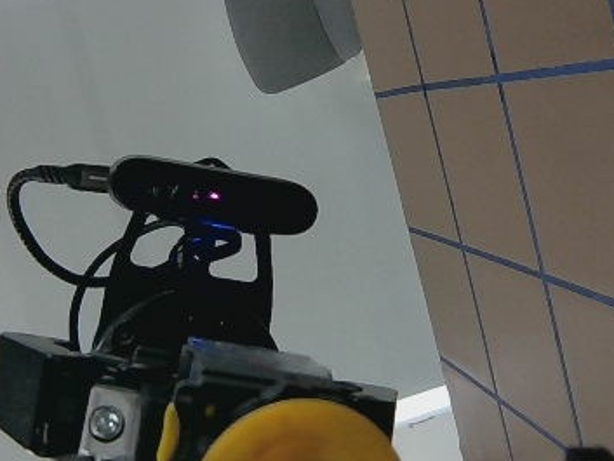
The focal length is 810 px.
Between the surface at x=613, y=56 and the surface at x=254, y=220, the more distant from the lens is the surface at x=613, y=56.
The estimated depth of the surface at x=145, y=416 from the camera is 19.6 centimeters.
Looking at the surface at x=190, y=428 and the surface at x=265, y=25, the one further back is the surface at x=265, y=25.
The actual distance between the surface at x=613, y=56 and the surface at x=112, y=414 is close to 62.2 centimeters.
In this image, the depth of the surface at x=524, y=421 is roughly 117.1 centimeters.
